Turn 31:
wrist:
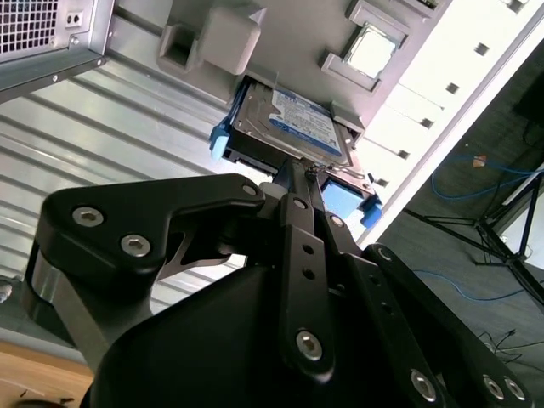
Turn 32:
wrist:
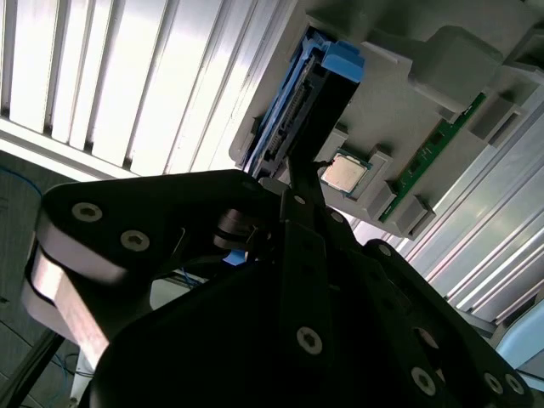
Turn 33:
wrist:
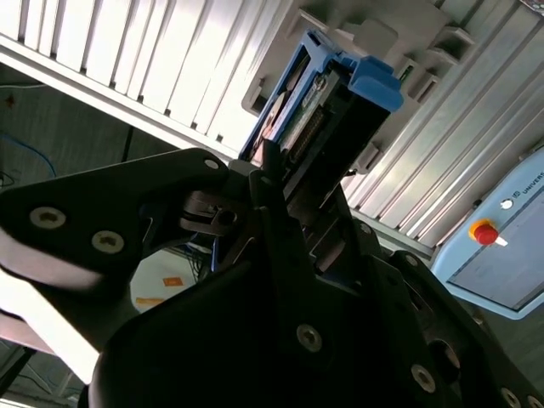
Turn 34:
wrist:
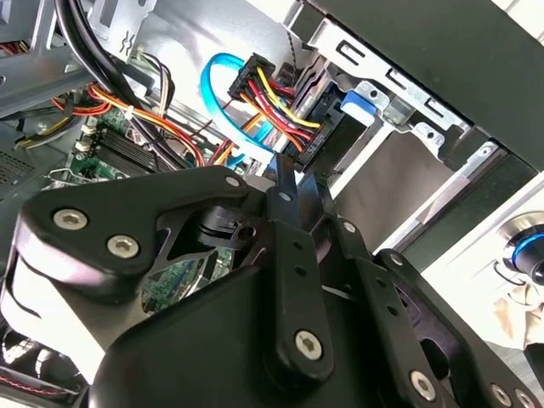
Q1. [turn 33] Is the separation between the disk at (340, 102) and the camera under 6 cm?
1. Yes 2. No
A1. 2

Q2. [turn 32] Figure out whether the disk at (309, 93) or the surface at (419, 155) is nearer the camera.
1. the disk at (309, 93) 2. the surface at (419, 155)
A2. 1

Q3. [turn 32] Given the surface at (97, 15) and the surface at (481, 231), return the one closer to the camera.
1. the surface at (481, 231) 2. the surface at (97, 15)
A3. 2

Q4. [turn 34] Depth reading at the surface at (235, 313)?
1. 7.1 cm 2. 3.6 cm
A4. 1

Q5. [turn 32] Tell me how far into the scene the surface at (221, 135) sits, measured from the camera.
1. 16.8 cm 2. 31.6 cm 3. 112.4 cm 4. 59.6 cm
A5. 2

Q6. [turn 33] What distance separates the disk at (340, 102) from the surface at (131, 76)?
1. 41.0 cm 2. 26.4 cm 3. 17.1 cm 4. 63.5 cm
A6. 1

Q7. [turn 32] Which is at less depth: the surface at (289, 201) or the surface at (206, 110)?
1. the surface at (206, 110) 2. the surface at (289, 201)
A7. 2

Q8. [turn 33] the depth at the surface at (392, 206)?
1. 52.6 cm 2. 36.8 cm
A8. 1

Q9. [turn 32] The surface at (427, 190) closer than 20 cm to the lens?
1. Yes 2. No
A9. 2

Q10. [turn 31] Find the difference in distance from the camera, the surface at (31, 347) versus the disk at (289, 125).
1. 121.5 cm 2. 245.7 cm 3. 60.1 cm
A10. 3

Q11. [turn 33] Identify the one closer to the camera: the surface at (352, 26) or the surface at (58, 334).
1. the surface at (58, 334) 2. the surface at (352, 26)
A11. 1

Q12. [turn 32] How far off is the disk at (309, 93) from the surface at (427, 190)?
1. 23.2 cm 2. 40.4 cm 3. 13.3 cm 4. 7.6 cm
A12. 1

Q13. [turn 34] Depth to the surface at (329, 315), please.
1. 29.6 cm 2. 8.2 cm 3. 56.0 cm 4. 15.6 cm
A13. 2

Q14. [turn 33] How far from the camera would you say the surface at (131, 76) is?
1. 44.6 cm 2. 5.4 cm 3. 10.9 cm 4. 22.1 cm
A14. 1

